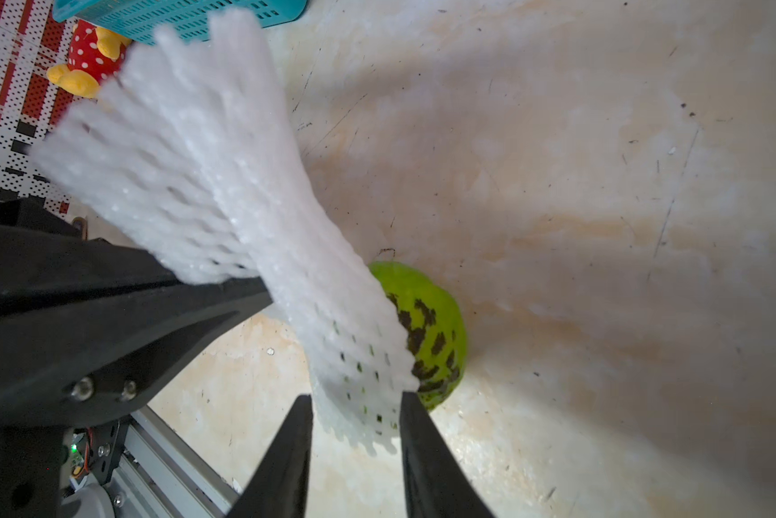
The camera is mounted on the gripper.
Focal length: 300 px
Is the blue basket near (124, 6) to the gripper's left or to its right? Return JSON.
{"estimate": "left"}
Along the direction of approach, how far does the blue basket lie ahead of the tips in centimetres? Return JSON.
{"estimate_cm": 30.4}
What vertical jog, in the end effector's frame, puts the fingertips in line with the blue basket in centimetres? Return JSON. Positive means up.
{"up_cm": 15.3}
